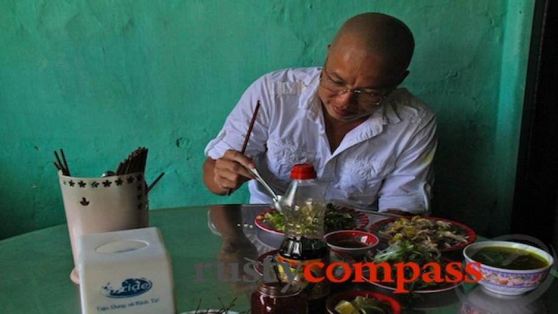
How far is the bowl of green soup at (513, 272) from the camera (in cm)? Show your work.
Edge pixels: (462, 253), (553, 263)
Physical size ~ 19.4 cm
Apparent size = sqrt((553 - 462)**2 + (263 - 253)**2) = 92 px
Focal length ~ 490 px
Distance = focal length * physical size / apparent size = 490 * 19.4 / 92 = 103.3 cm
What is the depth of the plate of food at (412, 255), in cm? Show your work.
Edge pixels: (374, 254), (451, 261)
Physical size ~ 17.4 cm
Apparent size = sqrt((451 - 374)**2 + (261 - 254)**2) = 77 px
Distance = focal length * physical size / apparent size = 490 * 17.4 / 77 = 110.7 cm
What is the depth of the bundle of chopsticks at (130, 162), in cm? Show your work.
Edge pixels: (115, 170), (145, 170)
Physical size ~ 6.2 cm
Apparent size = 145 - 115 = 30 px
Distance = focal length * physical size / apparent size = 490 * 6.2 / 30 = 101.3 cm
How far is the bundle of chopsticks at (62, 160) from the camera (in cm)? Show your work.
Edge pixels: (59, 149), (67, 176)
Physical size ~ 6.2 cm
Apparent size = sqrt((67 - 59)**2 + (176 - 149)**2) = 28 px
Distance = focal length * physical size / apparent size = 490 * 6.2 / 28 = 108.5 cm
